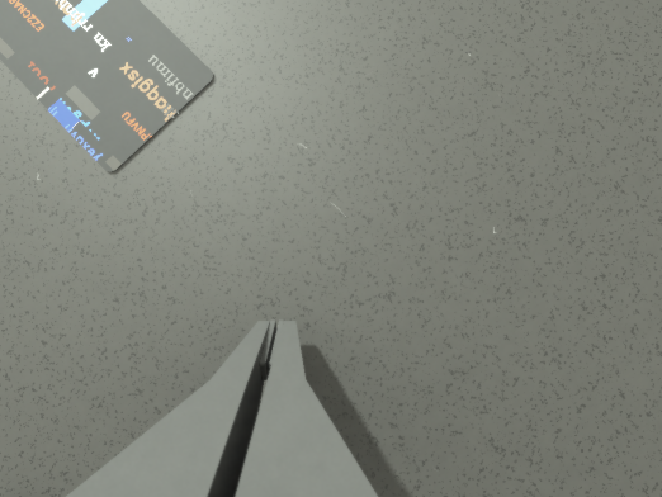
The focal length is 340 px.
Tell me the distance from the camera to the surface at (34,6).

5.3 inches

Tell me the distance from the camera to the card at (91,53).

5.2 inches

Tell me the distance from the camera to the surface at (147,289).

4.8 inches

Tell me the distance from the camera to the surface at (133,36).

5.2 inches

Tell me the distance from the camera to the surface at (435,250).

4.7 inches

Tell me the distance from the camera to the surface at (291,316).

4.7 inches

